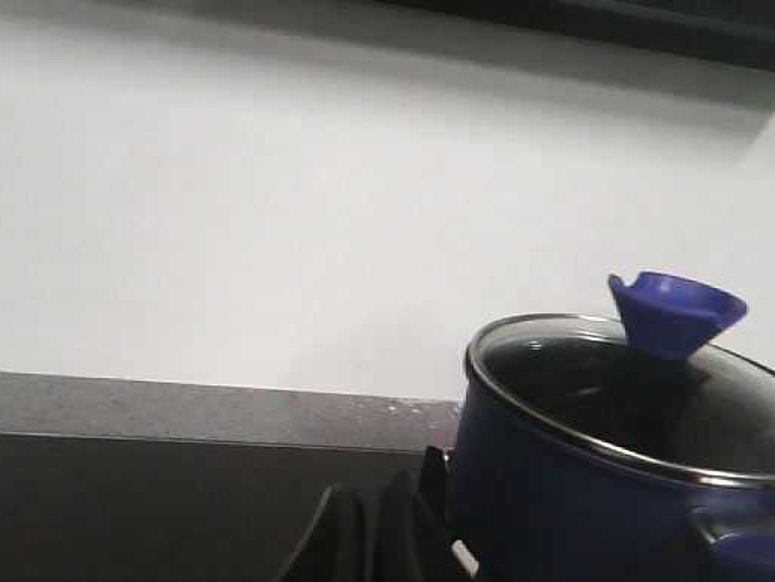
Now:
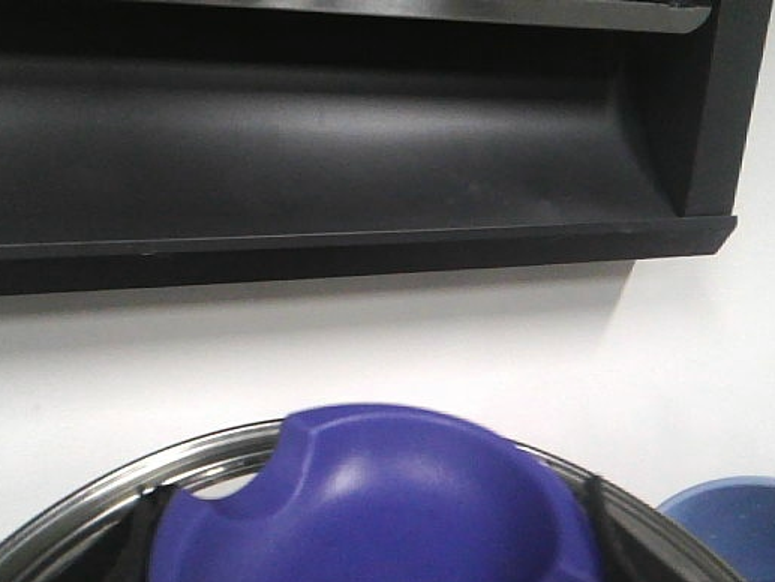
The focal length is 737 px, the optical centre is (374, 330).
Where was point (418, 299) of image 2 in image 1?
[594, 84]
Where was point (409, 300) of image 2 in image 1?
[587, 84]
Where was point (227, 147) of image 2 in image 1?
out of view
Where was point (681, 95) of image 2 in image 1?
out of view
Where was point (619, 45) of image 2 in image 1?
out of view
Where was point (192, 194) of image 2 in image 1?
out of view
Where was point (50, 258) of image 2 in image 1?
out of view
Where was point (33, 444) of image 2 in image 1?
[296, 134]
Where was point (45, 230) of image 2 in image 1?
out of view
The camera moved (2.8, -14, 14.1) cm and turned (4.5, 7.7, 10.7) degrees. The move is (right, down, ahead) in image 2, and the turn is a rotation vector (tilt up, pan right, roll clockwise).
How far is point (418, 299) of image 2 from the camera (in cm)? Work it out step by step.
Match in image 1: (594, 84)
Lens distortion: small
With the camera's turn undone = (594, 84) rotated by (-4.5, -7.7, -10.7) degrees = (445, 127)
Shift in y = 127 - 299 = -172 px
Pixels from centre = 127 - 330 = -203 px
Depth = (focal length * move down - pixels from centre * move ahead) / shift = (737 * (-14) - (-203) * 14.1) / (-172) = (-10318 - (-2862.3)) / (-172) = -7455.7 / (-172) = 43.3 cm
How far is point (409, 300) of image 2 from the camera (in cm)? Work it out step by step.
Match in image 1: (587, 84)
Lens distortion: small
With the camera's turn undone = (587, 84) rotated by (-4.5, -7.7, -10.7) degrees = (439, 127)
Shift in y = 127 - 300 = -173 px
Pixels from centre = 127 - 330 = -203 px
Depth = (focal length * move down - pixels from centre * move ahead) / shift = (737 * (-14) - (-203) * 14.1) / (-173) = (-10318 - (-2862.3)) / (-173) = -7455.7 / (-173) = 43.1 cm
